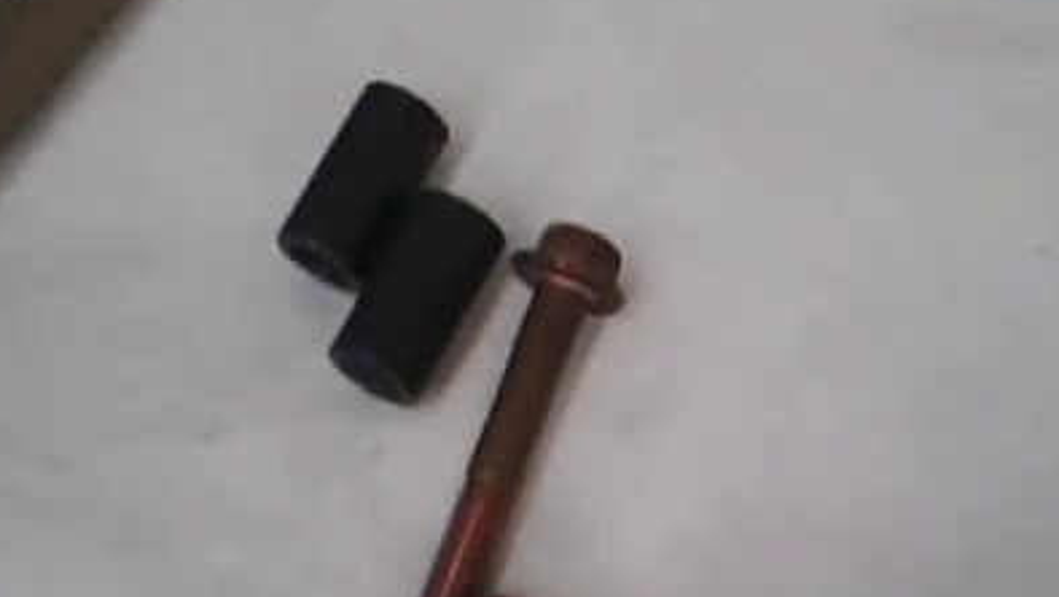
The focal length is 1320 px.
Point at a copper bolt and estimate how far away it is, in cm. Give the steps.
Location: (568, 270)
Edge pixels: (480, 593), (582, 230)
Apparent size = √((582 - 480)² + (593 - 230)²) = 377 px
True size ≈ 6.3 cm
Depth = focal length · true size / apparent size = 1320 · 6.3 / 377 = 22.1 cm
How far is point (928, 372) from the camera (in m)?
0.232
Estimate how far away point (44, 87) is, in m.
0.258
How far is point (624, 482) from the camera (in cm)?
22.9
